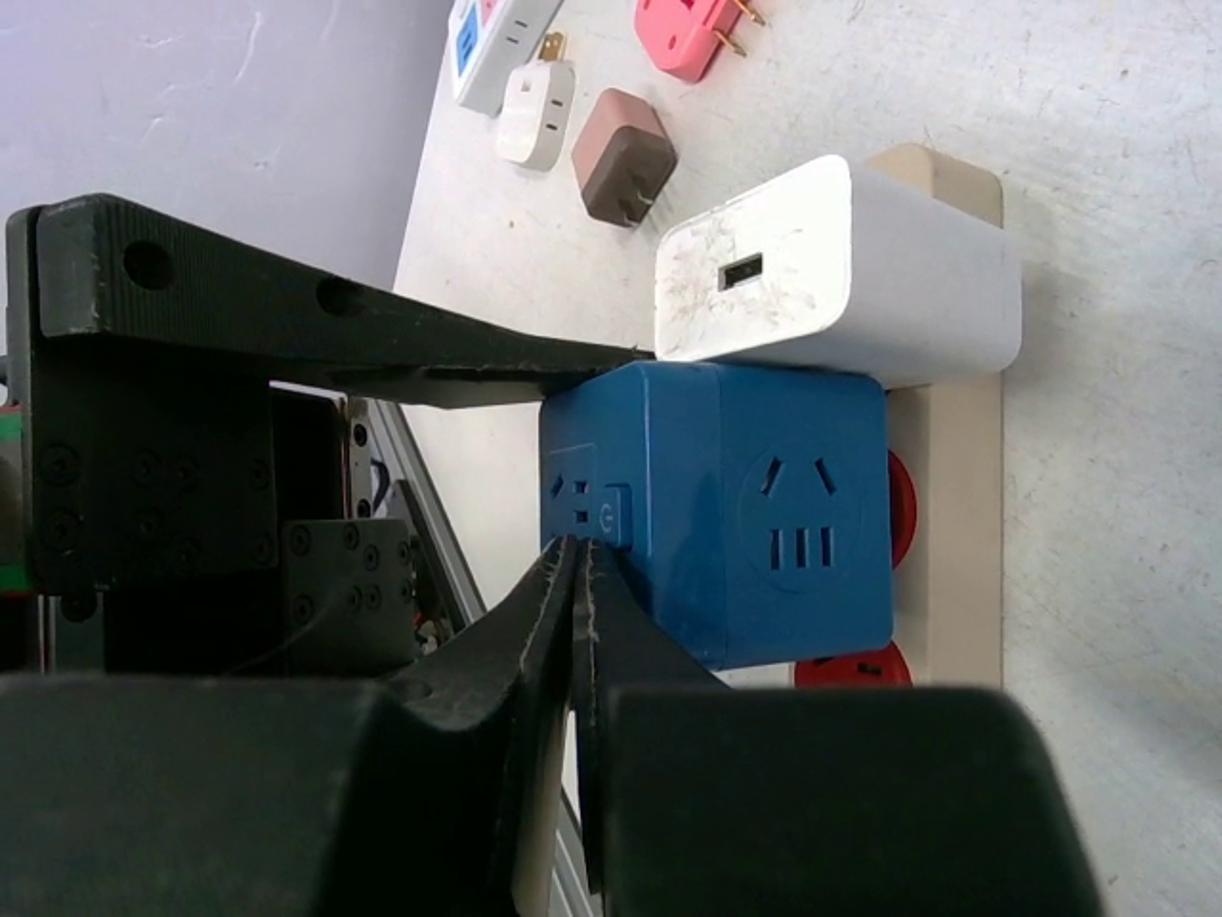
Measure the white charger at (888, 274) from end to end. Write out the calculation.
Real size ≈ 7.6 cm
Edges: (660, 246), (1020, 291)
Size in the image = √((1020 - 660)² + (291 - 246)²) = 363 px
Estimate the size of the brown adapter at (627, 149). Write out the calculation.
Real size ≈ 5.4 cm
Edges: (591, 217), (650, 107)
Size in the image = √((650 - 591)² + (217 - 107)²) = 125 px
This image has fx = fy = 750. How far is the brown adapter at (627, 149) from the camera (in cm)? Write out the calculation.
Distance from the camera = focal length · real size / size in the image = 750 · 5.4 / 125 = 32.4 cm
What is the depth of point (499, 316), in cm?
48.8
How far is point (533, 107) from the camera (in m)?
0.42
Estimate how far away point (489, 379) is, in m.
0.16
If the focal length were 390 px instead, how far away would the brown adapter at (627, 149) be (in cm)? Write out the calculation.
Distance from the camera = focal length · real size / size in the image = 390 · 5.4 / 125 = 16.8 cm
